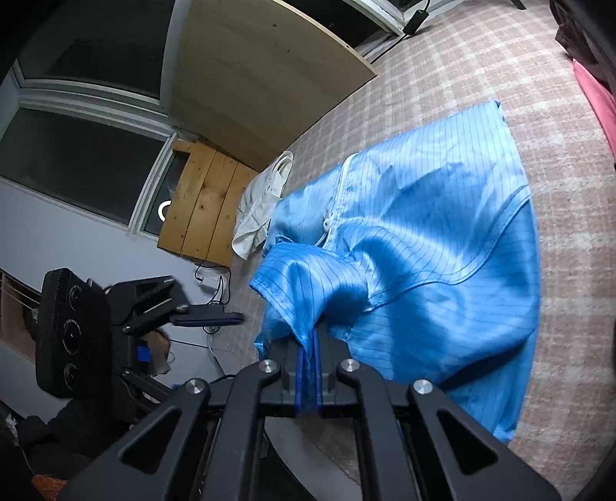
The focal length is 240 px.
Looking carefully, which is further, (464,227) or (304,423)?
(304,423)

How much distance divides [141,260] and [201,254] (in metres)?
0.230

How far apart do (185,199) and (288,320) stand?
2.467 ft

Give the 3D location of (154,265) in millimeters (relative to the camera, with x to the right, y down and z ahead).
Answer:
(-529, 27, 695)

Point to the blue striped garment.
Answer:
(424,247)

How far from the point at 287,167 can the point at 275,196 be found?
94mm

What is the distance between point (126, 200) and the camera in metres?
0.686

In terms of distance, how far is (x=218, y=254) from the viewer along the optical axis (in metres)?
0.746

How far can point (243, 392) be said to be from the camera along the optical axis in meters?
0.062

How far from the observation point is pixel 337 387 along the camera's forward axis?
7.0 centimetres

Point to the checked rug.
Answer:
(462,69)

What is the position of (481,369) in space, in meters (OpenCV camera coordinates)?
(0.095, 0.061, 0.093)

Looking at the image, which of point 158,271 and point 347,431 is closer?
point 347,431

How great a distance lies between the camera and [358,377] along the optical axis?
0.225ft

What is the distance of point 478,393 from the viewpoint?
0.089 m

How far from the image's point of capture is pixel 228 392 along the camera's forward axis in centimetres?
6.5

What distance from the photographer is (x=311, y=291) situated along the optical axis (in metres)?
0.105

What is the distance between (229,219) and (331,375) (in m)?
0.753

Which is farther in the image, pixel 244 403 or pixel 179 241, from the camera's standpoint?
pixel 179 241
